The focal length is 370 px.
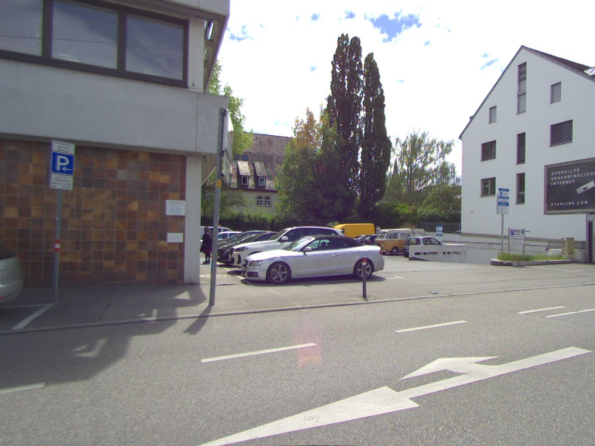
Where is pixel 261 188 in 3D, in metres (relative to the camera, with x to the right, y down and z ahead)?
(-6.04, -5.72, 63.53)

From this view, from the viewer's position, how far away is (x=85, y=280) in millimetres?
9450

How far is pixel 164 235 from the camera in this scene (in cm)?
1003

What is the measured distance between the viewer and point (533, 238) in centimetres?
2774

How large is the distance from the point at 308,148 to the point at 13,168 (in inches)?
1378

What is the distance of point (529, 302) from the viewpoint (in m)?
7.54

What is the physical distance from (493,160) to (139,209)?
31177 millimetres

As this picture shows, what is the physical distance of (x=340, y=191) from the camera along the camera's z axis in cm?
4475

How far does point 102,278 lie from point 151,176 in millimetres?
2771

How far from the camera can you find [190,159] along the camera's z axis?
33.7ft

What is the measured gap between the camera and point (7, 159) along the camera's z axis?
8939 mm

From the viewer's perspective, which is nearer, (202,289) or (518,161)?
(202,289)

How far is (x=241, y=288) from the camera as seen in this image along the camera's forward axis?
922 centimetres

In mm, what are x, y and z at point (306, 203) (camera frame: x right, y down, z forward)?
(1284, -2351, 46750)

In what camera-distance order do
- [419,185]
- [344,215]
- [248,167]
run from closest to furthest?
[344,215] → [248,167] → [419,185]

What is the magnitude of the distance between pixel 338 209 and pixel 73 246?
37967mm

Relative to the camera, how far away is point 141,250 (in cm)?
987

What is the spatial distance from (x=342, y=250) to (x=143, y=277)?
5.57 m

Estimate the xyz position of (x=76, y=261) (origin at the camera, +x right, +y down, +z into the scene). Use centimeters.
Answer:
(-542, 90, 939)

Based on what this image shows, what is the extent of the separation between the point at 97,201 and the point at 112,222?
600mm

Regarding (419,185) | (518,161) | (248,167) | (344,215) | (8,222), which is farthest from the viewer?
(419,185)

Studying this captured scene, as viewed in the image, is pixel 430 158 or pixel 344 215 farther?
pixel 430 158
